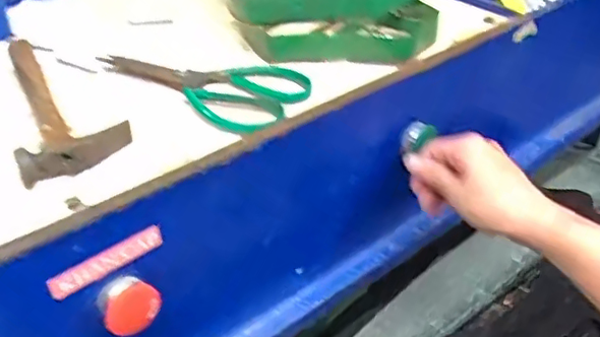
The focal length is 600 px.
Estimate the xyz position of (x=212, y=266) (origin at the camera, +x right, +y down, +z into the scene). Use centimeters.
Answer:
(-7.2, 8.1, 49.4)

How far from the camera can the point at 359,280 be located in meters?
0.618

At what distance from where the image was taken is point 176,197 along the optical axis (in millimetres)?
429

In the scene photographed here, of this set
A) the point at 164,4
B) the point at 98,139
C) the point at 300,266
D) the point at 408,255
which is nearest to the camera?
the point at 98,139

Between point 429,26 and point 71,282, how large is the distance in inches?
16.60

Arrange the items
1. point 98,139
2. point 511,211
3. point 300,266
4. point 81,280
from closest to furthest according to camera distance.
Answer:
point 81,280, point 98,139, point 511,211, point 300,266

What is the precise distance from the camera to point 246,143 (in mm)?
452

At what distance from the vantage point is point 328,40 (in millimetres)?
568

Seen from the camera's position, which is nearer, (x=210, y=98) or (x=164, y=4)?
(x=210, y=98)

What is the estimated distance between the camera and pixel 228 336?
0.559 m

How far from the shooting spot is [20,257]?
0.371 m

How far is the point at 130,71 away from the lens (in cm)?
56.8

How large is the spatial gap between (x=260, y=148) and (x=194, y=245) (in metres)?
0.091

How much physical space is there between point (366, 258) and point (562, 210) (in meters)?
0.205

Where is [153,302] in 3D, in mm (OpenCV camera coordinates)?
(-106, 97, 433)

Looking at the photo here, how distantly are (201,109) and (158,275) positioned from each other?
0.144 m

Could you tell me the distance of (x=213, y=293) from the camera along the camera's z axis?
51.9 centimetres

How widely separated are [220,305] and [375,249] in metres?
0.188

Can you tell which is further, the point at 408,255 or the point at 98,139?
the point at 408,255

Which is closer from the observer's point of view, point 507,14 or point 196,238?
point 196,238

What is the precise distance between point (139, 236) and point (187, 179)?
0.053 meters

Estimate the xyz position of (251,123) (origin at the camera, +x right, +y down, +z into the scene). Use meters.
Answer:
(-0.041, -0.038, 0.504)

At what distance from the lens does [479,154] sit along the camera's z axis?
0.535m
